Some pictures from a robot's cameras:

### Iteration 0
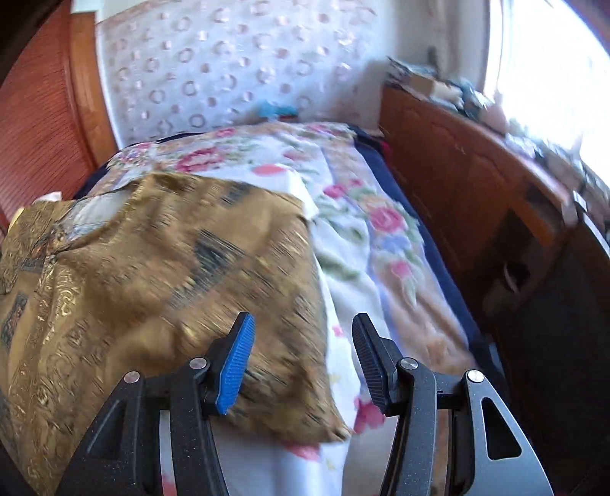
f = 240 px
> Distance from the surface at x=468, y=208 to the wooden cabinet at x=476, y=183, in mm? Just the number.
131
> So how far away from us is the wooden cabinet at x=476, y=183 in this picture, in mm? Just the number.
782

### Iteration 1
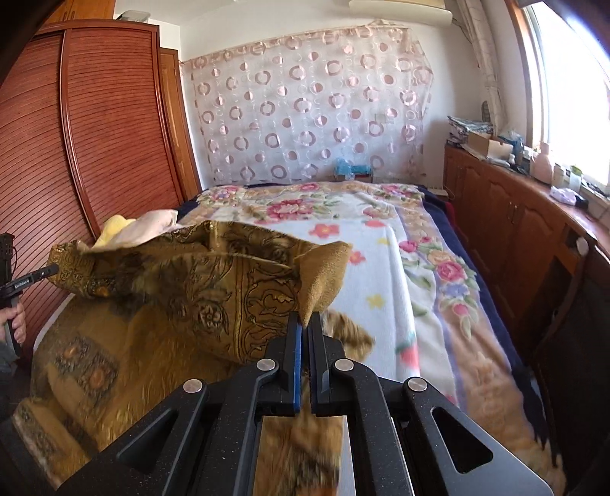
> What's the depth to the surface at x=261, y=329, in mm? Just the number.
136

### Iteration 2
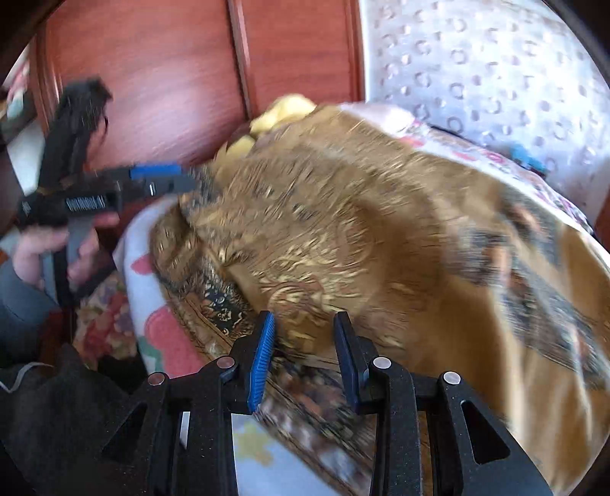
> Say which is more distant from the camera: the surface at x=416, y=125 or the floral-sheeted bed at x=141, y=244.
surface at x=416, y=125
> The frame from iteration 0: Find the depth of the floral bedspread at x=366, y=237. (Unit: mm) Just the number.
567
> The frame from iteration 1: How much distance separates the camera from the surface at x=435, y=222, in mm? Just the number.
934
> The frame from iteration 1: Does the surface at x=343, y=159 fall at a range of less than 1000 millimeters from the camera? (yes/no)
no
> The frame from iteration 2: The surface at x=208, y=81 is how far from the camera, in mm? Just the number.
552
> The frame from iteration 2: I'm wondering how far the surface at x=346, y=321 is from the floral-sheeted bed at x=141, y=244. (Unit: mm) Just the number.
238
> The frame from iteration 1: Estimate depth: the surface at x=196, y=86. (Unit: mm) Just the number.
1630
